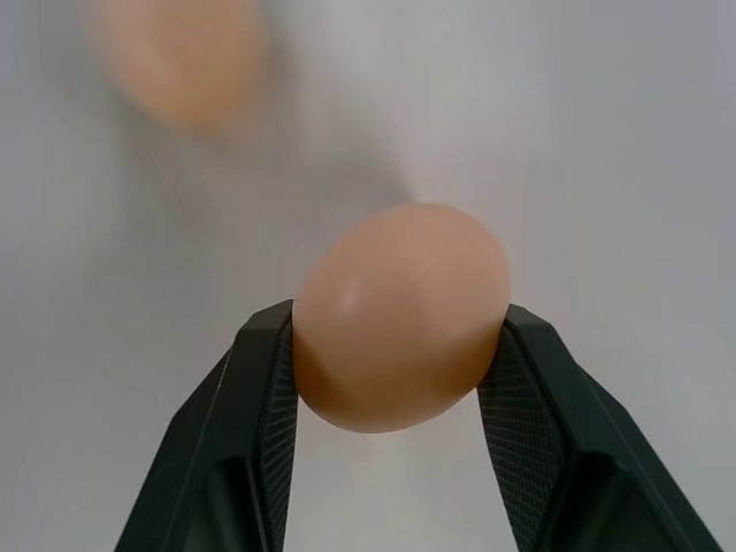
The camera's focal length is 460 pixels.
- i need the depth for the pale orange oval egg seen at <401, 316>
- around 74 millimeters
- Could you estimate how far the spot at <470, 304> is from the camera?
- around 77 millimeters
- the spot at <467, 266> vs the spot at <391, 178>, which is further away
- the spot at <391, 178>
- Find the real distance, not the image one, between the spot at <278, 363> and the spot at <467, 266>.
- around 35 millimeters
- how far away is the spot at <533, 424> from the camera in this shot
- around 66 millimeters
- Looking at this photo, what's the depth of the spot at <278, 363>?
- around 70 millimeters
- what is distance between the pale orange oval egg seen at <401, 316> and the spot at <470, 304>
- around 12 millimeters
